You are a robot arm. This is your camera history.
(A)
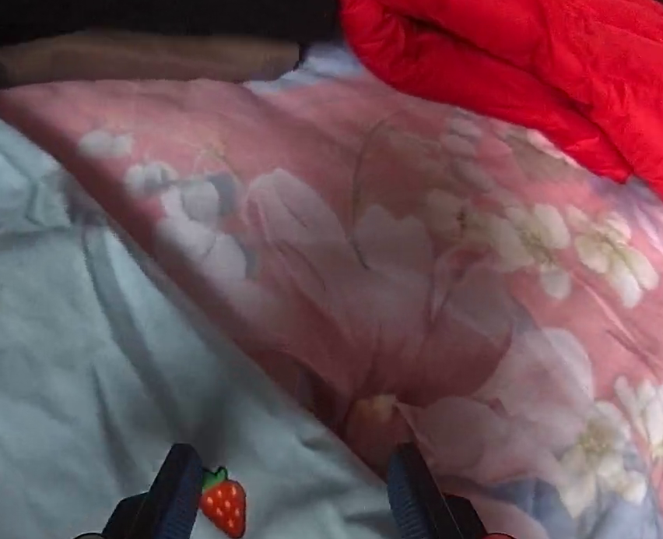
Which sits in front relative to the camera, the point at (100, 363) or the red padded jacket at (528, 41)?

the point at (100, 363)

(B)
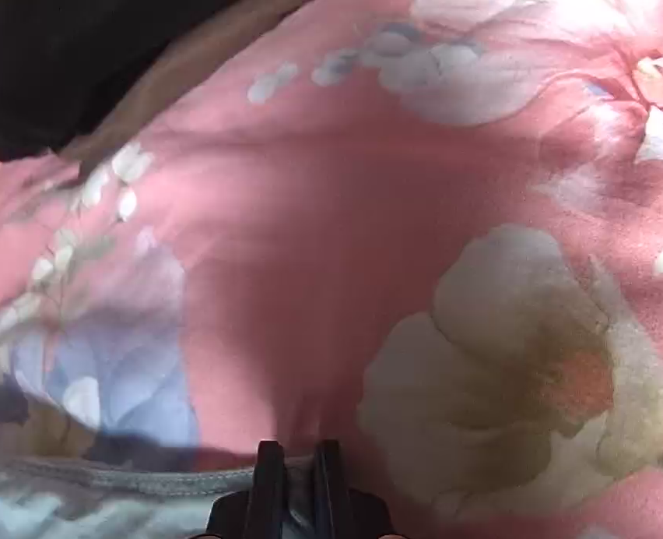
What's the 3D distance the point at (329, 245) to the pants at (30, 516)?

~128 millimetres

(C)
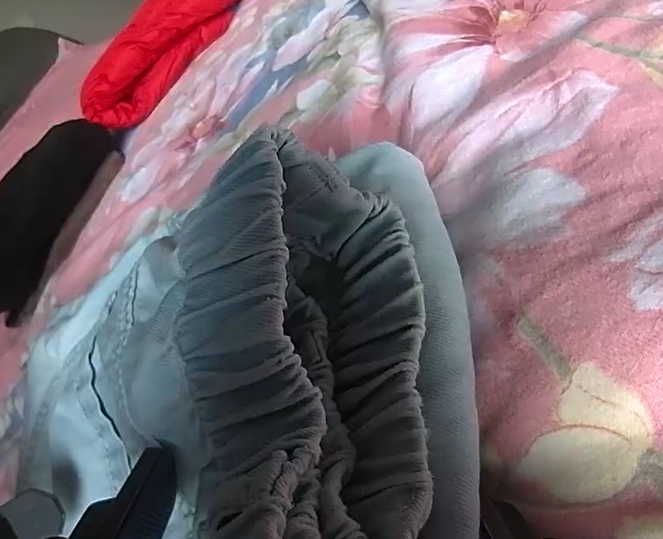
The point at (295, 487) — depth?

~80 millimetres

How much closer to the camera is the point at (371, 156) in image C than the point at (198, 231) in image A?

32 millimetres

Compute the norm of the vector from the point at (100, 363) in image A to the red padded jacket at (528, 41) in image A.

~235 millimetres

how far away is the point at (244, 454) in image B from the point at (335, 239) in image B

~63 millimetres

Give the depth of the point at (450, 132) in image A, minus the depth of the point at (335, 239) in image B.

111 millimetres

